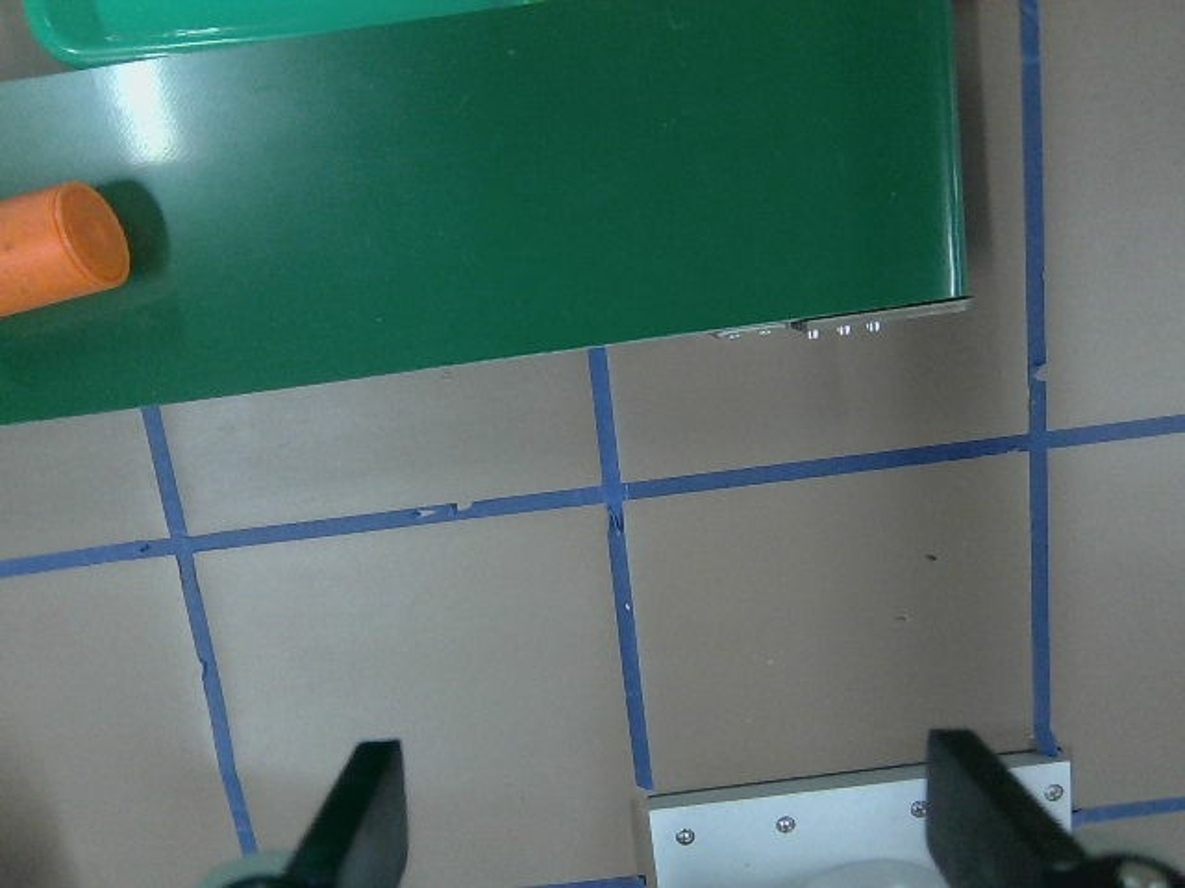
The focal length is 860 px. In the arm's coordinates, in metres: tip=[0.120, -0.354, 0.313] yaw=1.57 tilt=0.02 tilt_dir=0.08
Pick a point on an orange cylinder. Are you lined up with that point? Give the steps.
Orange cylinder: pixel (63, 245)
Spot straight below the gripper: (618, 470)
Error right in the image ≈ -0.229 m
Error up in the image ≈ 0.118 m
Image right, in the arm's axes = (cos(yaw), sin(yaw)) = (cos(1.57), sin(1.57)) = (0.001, 1.000)
Image up, in the arm's axes = (-sin(yaw), cos(yaw)) = (-1.000, 0.001)
Move = error right × image right + error up × image up = -0.229 × (0.001, 1.000) + 0.118 × (-1.000, 0.001) = (-0.118, -0.229) m
Goal = tip + move = (0.120, -0.354) + (-0.118, -0.229) = (0.002, -0.583) m
Length of the move = √((-0.118)² + (-0.229)²) = 0.258 m
Lined up (within 0.02 m)? 0.258 ≥ 0.02, so no
